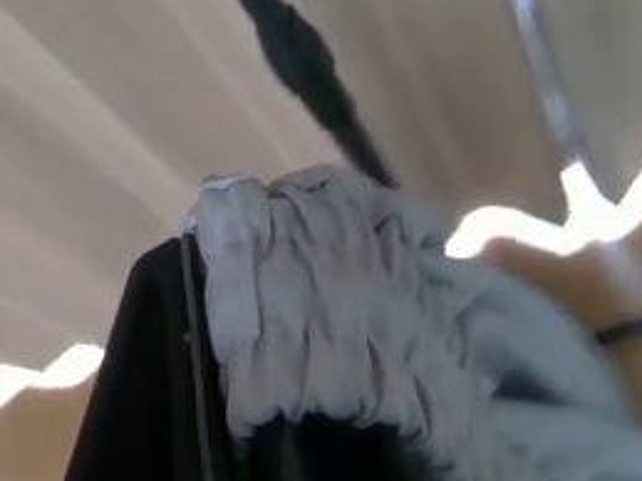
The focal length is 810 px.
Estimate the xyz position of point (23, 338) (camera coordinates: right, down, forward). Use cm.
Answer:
(-49.2, 16.0, 126.3)

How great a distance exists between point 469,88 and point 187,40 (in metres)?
0.335

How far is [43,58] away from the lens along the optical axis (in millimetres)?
766

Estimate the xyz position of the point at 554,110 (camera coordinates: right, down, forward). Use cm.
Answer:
(25.8, -14.8, 102.2)

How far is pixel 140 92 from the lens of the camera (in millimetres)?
841

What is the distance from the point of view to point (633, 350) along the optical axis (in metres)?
1.117

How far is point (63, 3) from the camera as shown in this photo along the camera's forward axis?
71.7 cm

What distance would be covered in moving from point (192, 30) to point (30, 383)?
86.9 centimetres

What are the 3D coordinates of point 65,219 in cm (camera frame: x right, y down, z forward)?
(-33.1, -2.9, 100.7)

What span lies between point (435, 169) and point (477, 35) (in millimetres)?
236

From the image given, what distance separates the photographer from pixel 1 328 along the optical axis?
3.985 ft

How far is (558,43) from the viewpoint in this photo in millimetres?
924

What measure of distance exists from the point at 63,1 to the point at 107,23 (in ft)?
0.169

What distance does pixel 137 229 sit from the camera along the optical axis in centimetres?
105.9

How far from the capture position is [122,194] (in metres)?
1.003

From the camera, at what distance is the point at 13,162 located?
0.891 m

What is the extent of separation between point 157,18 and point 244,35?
86mm
